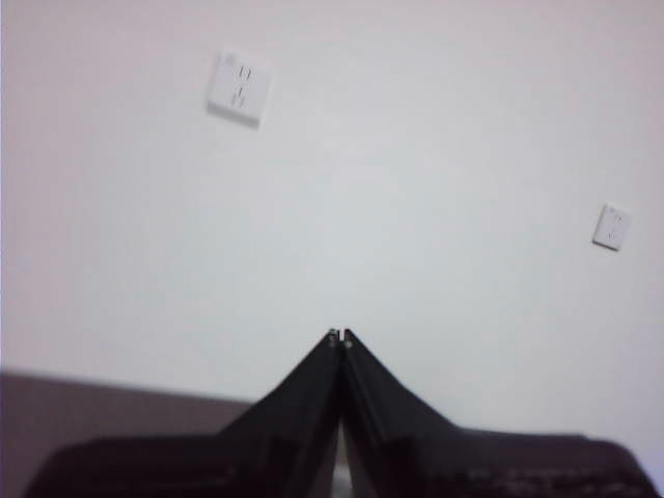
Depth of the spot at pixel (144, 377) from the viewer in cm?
78.0
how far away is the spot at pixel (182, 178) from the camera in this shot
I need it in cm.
74.7
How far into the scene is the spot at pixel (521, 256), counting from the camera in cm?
95.1
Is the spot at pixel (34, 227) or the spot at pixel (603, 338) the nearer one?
spot at pixel (34, 227)
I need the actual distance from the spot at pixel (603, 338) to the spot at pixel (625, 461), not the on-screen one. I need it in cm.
114.7
